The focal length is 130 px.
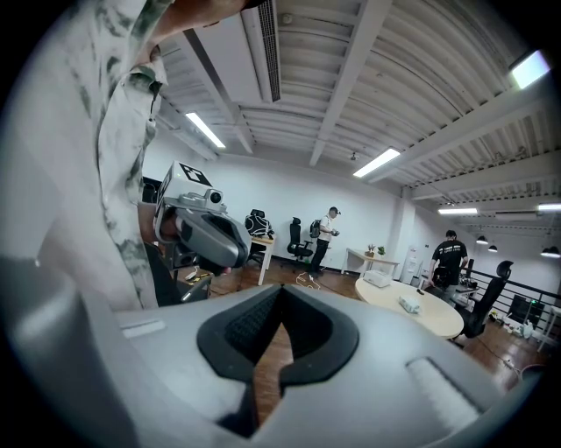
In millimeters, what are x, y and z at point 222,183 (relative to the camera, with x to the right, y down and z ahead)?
(-1684, -1078, 3470)

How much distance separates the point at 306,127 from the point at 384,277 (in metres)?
2.675

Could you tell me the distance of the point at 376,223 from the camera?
325.9 cm

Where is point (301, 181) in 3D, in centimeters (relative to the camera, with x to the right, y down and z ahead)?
(52.0, -104.7, 336.0)

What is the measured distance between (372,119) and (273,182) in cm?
254.1

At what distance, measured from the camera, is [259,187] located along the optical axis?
3421 millimetres

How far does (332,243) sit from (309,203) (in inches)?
48.12

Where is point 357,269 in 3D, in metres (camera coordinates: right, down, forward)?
(2.097, 1.333, 3.301)

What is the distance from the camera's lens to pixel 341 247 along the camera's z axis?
3332 mm

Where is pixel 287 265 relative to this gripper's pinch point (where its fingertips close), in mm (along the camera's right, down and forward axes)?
(150, 1026, 3033)

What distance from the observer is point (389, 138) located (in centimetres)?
173.0

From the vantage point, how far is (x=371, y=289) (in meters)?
0.889

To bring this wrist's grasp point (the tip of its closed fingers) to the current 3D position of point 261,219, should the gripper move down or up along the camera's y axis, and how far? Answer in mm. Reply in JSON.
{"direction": "up", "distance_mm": 92}

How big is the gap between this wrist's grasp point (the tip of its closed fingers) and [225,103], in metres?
2.547

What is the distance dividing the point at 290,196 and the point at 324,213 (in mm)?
989

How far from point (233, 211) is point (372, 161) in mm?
3291

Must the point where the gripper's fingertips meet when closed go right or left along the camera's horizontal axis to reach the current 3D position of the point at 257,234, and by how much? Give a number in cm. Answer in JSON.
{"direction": "left", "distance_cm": 39.1}

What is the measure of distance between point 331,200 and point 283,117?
225.3cm

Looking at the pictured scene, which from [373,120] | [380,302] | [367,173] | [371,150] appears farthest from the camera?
[367,173]

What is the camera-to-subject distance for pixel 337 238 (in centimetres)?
333.7

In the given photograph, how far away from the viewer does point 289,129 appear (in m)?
2.411

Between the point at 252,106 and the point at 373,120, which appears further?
the point at 252,106

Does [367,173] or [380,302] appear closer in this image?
[380,302]

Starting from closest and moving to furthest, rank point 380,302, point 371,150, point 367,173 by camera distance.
1. point 380,302
2. point 371,150
3. point 367,173

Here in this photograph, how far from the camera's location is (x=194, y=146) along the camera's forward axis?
2.638m

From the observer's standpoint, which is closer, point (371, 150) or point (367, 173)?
point (371, 150)

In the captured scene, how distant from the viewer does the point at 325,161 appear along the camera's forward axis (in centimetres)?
319.9
